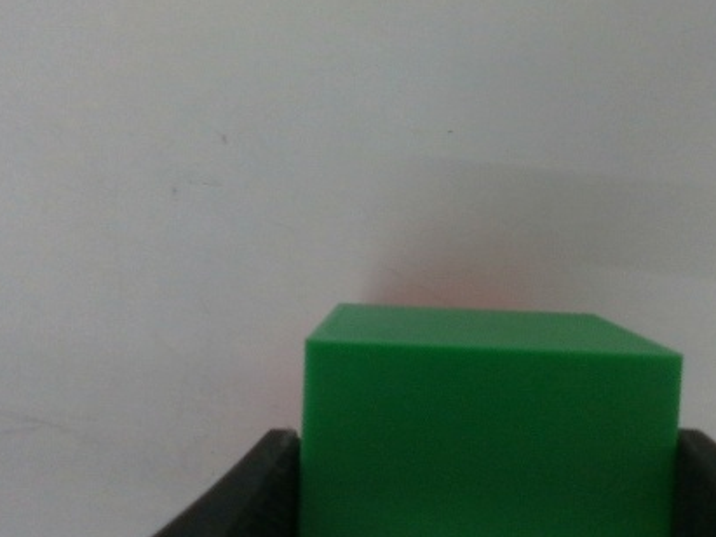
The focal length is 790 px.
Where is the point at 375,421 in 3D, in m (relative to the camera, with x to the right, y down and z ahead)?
(0.002, 0.022, 0.112)

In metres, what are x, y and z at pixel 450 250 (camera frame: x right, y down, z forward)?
(0.026, -0.005, 0.222)

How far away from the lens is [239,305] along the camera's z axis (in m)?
0.226

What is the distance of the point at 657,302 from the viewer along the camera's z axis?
0.714ft

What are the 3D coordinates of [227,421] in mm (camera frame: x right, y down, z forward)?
(-37, 43, 227)

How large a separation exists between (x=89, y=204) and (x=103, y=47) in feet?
0.145

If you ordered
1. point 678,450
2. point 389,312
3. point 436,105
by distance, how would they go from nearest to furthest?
point 678,450 < point 389,312 < point 436,105

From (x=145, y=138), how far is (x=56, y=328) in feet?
0.193

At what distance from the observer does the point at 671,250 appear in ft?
0.713

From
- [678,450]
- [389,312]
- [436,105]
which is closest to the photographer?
[678,450]

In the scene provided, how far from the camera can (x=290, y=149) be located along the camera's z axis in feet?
0.736

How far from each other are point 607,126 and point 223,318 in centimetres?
12.1

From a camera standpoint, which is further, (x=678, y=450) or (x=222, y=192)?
(x=222, y=192)

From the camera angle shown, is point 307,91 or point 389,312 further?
point 307,91

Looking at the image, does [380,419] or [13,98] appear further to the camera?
[13,98]

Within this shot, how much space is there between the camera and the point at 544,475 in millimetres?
111

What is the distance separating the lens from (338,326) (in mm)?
135

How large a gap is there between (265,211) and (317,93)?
0.036 metres

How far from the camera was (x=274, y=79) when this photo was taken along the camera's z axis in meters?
0.225

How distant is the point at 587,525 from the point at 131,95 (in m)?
0.175

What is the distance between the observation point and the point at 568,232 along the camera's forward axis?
22.0cm

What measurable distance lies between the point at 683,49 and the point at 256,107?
4.79 inches

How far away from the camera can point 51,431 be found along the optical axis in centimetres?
23.2
